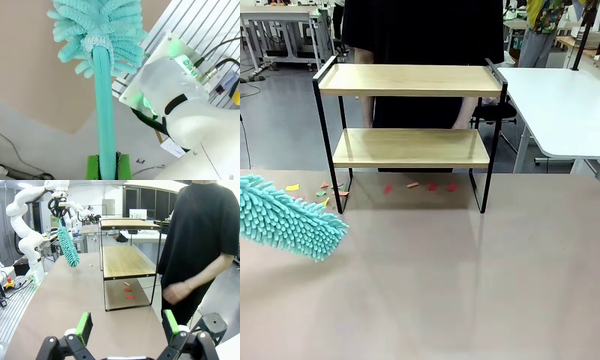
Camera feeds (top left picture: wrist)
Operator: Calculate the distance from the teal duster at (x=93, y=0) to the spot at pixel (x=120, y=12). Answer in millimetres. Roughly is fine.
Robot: ~19 millimeters
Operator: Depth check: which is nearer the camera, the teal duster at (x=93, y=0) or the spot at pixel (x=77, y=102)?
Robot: The teal duster at (x=93, y=0) is closer to the camera.
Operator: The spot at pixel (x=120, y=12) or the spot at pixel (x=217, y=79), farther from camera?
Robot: The spot at pixel (x=217, y=79) is deeper.
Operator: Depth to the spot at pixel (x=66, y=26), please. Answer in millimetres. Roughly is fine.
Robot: Around 151 millimeters.
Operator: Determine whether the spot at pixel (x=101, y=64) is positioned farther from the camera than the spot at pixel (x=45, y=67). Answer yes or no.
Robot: No.
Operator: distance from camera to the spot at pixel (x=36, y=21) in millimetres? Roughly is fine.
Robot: Depth: 411 millimeters.
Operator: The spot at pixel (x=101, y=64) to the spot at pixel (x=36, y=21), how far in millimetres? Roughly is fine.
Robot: Roughly 330 millimeters in a straight line.
